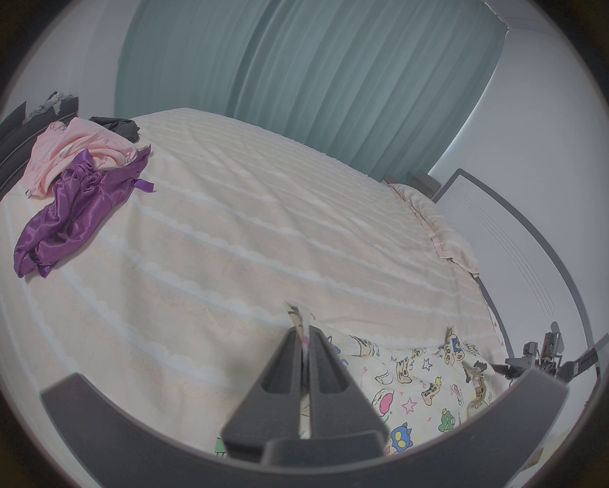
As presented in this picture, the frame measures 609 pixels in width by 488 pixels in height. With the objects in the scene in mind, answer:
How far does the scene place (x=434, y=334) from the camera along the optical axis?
0.258 metres

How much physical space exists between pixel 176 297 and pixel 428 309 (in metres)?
0.460

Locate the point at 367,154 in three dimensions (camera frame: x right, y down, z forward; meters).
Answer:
(0.531, -0.738, 1.203)

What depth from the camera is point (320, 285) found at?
9.43 inches

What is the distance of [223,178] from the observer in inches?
13.07

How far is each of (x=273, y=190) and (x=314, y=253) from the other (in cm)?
19.1

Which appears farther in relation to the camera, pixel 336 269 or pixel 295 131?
pixel 295 131

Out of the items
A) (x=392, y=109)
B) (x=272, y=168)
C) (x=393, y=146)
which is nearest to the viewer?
(x=272, y=168)

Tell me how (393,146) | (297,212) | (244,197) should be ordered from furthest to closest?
(393,146), (297,212), (244,197)

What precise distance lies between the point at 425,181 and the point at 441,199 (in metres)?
0.238

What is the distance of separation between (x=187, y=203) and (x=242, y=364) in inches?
10.12

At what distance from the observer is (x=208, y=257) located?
19.7 centimetres

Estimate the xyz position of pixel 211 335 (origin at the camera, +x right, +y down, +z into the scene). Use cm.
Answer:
(-9.3, 9.2, 13.9)

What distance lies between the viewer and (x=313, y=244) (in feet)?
0.975

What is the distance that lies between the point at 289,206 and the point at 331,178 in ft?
1.157

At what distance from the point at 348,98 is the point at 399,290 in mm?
1310

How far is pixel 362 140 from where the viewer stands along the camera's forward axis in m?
1.123

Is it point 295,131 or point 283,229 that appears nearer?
point 283,229

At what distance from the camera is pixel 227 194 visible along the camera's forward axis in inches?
11.77

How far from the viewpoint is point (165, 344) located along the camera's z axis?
0.369 feet

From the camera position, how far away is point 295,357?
0.214 feet

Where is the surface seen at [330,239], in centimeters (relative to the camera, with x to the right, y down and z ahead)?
(5.6, -0.9, 32.9)

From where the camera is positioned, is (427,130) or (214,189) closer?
(214,189)
